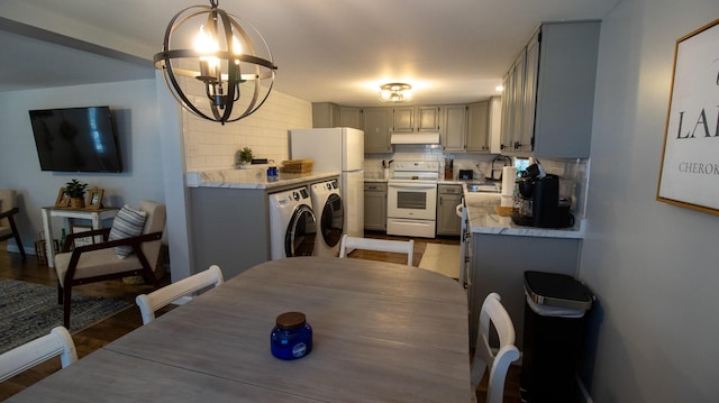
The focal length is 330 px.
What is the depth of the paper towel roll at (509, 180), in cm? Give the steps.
Opposite edges: (510, 165), (507, 196)
True size ≈ 31.9 cm
Size in pixels = √((510 − 507)² + (196 − 165)²) = 31 px
Depth = focal length × true size ÷ size in pixels = 330 × 31.9 ÷ 31 = 339.6 cm
